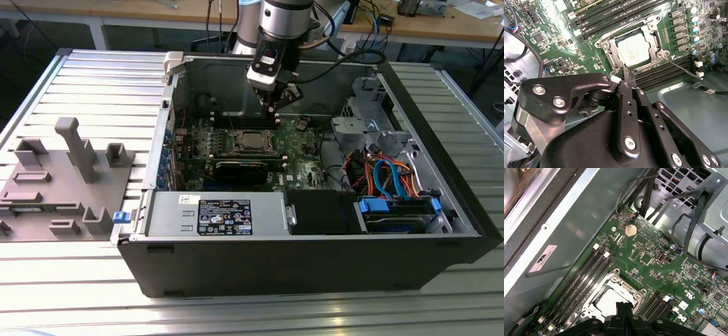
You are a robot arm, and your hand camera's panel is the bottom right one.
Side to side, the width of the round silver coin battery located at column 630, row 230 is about 2.0 centimeters.
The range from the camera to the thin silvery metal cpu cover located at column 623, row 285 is 22.5 centimeters.
